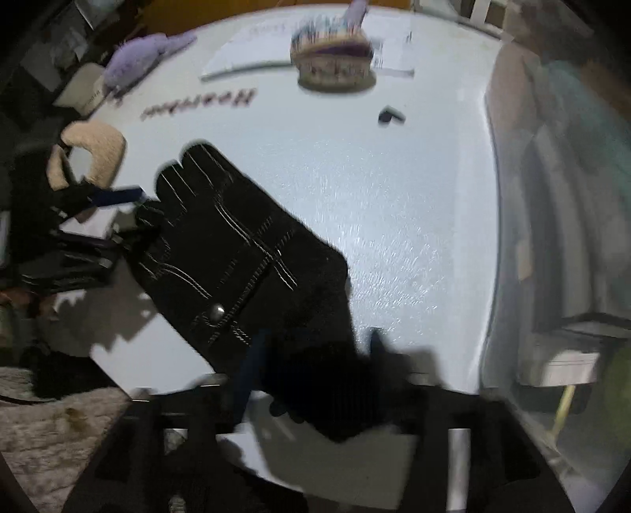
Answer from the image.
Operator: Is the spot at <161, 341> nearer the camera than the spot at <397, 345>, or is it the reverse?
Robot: spot at <397, 345>
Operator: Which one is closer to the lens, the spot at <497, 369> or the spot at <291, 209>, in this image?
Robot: spot at <497, 369>
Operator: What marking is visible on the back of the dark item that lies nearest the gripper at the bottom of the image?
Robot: It has lines of light-colored stitching across its dark surface.
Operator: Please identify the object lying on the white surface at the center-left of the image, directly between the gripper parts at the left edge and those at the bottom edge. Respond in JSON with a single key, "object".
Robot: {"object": "black glove"}
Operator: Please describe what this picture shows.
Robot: A black glove with light stitching lies on a white tabletop between dark gripper parts, with several small items farther back on the table and a translucent plastic container on the right.
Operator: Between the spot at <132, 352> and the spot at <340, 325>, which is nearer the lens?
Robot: spot at <340, 325>
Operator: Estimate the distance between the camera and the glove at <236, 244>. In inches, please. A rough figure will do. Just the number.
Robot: 7
